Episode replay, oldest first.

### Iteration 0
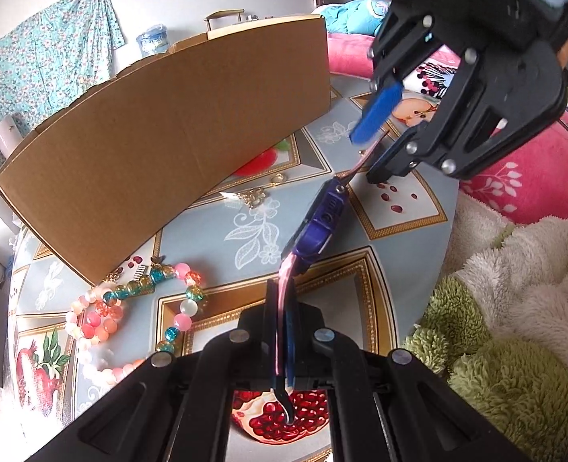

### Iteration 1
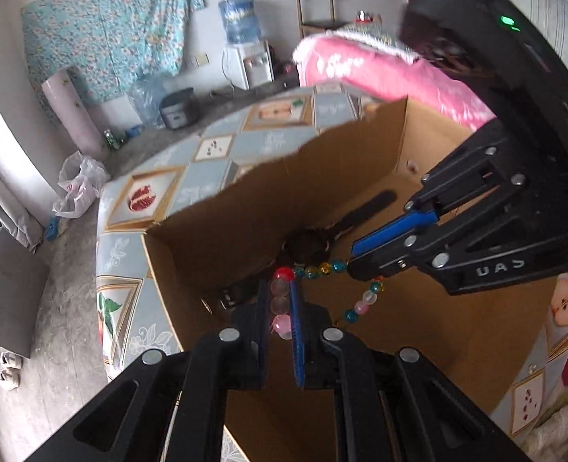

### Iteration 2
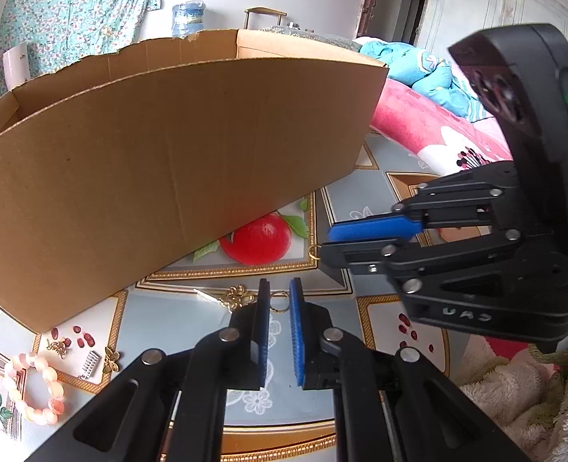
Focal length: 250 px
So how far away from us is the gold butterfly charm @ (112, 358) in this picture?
Approx. 9.5 cm
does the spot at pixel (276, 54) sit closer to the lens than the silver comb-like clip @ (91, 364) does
No
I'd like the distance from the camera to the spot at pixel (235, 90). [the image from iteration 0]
Approx. 17.2 cm
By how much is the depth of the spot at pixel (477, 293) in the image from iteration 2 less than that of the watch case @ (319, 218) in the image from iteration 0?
4.8 cm
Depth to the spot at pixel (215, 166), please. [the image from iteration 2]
Approx. 11.3 cm
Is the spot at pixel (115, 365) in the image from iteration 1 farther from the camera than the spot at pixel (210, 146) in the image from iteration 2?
Yes
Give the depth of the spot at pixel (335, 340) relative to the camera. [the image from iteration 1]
Approx. 7.7 cm
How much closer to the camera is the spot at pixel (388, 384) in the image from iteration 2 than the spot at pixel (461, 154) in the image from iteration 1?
5.9 cm
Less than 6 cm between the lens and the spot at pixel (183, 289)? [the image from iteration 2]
No
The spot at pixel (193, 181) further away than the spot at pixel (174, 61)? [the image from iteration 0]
Yes
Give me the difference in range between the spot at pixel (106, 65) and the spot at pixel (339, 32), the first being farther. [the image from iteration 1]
Approx. 44.7 cm
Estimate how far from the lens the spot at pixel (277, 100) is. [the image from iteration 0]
Approx. 20.7 cm
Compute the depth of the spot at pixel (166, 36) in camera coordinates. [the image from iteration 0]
Approx. 126.9 cm
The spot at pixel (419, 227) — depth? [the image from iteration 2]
Approx. 12.3 cm
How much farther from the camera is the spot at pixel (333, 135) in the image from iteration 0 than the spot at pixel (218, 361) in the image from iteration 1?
15.7 cm
